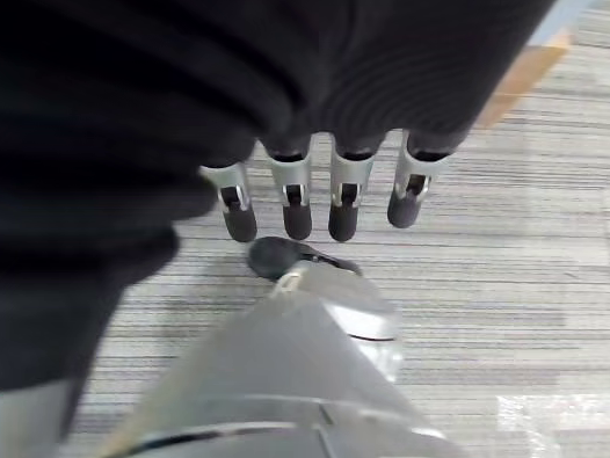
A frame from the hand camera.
* **point (x=171, y=441) camera distance:** 83 mm
* **point (x=2, y=360) depth:** 66 mm
* **point (x=515, y=382) behind point (x=290, y=328) (depth):** 459 mm
* **nearer the camera, point (x=208, y=313) or point (x=296, y=357):** point (x=296, y=357)
* **point (x=303, y=368) distance from lens:** 85 mm
* **point (x=2, y=360)–point (x=208, y=313) distance:** 511 mm
* **real distance point (x=290, y=328) to point (x=303, y=368):** 19 mm
